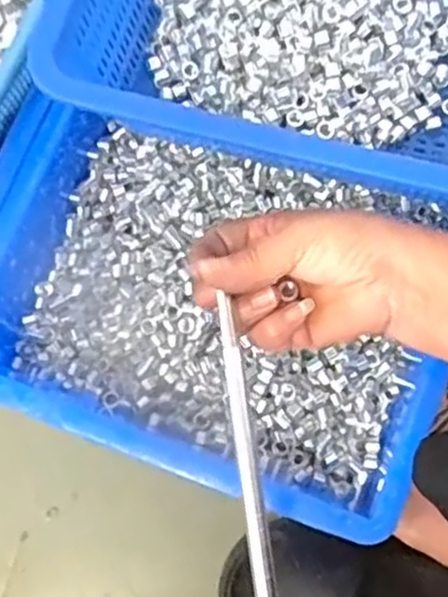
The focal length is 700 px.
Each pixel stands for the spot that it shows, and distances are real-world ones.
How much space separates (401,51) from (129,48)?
0.185 meters

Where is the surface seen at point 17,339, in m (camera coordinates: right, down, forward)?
(-0.151, 0.030, 0.526)

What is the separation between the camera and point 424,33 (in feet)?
1.562

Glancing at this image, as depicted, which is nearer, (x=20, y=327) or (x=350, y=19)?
(x=350, y=19)

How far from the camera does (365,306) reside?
376 mm

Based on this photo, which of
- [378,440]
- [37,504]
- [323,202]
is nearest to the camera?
[378,440]

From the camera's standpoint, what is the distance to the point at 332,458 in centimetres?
45.9

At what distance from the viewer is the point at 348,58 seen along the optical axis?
45.6 cm

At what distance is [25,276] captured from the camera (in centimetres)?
52.4

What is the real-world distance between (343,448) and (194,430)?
0.105 meters

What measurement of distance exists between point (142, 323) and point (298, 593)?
0.938 ft

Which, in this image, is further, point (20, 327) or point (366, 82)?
point (20, 327)

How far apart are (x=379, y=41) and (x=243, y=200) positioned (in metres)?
0.145

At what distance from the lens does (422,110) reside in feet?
1.537

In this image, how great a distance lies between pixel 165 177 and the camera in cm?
51.6

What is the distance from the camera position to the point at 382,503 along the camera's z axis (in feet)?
1.335

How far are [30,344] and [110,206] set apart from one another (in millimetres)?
117

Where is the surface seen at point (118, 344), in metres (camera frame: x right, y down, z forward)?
(-0.075, 0.033, 0.512)

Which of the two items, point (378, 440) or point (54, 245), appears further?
point (54, 245)

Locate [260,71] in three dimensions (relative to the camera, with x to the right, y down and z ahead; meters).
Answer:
(0.025, -0.151, 0.462)

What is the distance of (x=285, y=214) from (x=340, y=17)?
0.504 ft

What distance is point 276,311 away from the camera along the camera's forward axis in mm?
393

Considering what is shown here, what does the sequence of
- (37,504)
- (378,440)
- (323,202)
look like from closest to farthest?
(378,440) < (323,202) < (37,504)
